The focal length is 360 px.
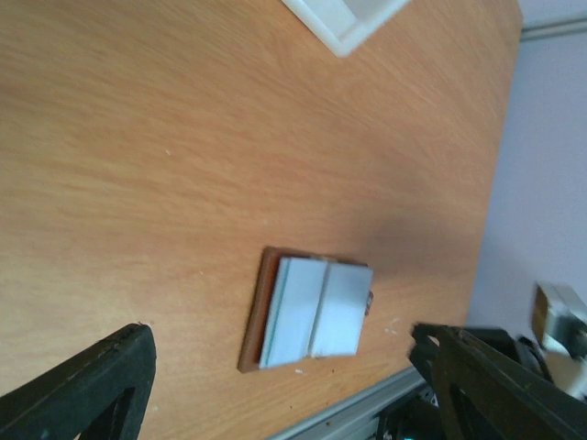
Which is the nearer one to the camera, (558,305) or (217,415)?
(558,305)

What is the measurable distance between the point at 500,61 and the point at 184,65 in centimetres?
68.5

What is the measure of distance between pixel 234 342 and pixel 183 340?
48mm

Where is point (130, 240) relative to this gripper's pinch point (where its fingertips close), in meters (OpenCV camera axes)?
(-0.095, -0.020, 0.116)

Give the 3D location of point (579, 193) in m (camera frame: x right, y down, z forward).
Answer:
(0.563, -0.046, 0.694)

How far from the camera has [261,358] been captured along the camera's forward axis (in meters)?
0.294

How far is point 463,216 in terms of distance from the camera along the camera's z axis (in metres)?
0.649

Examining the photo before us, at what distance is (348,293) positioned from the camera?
366mm

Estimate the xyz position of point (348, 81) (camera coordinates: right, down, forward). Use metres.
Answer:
(0.055, -0.131, 0.344)

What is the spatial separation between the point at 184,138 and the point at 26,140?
84mm

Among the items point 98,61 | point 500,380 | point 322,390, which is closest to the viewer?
point 500,380

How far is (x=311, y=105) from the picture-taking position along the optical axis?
310mm

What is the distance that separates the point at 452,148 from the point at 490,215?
30.6 centimetres

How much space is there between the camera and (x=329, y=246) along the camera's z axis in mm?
360

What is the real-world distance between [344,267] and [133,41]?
0.260 meters

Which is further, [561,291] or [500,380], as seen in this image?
[561,291]

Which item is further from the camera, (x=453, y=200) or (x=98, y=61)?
(x=453, y=200)

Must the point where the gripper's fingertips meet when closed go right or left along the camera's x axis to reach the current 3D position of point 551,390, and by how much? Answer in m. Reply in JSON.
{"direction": "right", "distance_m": 0.044}

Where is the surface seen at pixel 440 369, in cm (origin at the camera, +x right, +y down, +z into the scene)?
(3.7, 3.8, 8.8)

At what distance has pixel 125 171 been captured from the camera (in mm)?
204

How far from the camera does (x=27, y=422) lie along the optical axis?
53mm

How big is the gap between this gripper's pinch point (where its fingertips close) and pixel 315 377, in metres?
0.313

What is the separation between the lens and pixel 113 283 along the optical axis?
0.208 meters

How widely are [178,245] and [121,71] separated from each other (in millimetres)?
108

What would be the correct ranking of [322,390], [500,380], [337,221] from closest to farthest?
[500,380]
[337,221]
[322,390]

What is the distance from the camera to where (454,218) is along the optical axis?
618mm

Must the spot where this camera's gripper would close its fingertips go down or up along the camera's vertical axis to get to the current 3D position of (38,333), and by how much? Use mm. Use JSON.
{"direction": "down", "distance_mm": 26}
